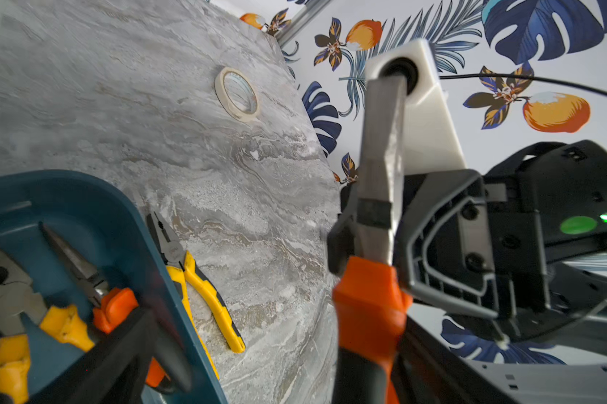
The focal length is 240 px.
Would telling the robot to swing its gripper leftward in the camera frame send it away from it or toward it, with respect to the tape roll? Toward it
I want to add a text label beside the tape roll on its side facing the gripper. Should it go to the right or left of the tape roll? Right
